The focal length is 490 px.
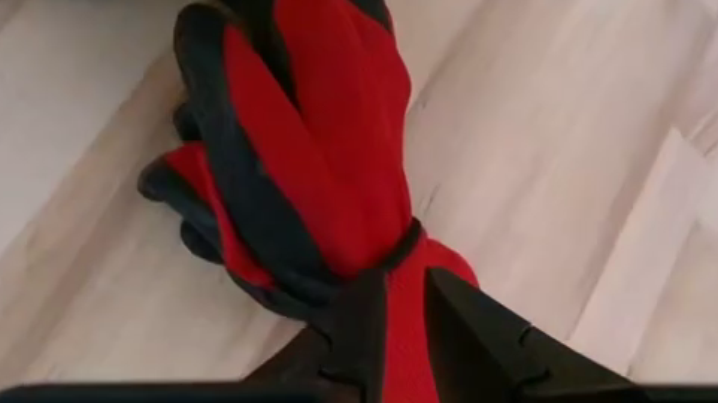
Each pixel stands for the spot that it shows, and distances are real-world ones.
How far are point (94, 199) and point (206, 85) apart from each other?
0.068 metres

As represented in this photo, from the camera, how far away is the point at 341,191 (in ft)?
0.483

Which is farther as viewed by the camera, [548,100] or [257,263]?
[548,100]

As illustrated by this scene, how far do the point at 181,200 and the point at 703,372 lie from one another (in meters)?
0.309

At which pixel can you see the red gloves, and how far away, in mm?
(306, 158), 141 mm

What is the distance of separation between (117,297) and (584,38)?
0.253m

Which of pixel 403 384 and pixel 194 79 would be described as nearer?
pixel 194 79

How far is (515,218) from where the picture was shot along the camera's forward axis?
0.771 ft

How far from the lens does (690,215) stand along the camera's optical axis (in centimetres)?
28.1

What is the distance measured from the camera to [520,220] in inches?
9.30

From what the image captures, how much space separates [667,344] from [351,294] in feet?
0.862

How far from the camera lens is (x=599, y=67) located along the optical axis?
0.848 feet

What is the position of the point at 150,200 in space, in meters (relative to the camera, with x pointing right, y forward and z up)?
(-0.076, 0.175, 0.000)

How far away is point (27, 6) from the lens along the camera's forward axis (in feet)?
0.538

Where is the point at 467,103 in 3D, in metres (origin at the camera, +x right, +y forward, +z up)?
(0.051, 0.227, 0.046)

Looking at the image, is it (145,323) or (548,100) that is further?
(548,100)

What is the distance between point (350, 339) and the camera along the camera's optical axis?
0.233ft

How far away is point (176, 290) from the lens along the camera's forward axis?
178 millimetres
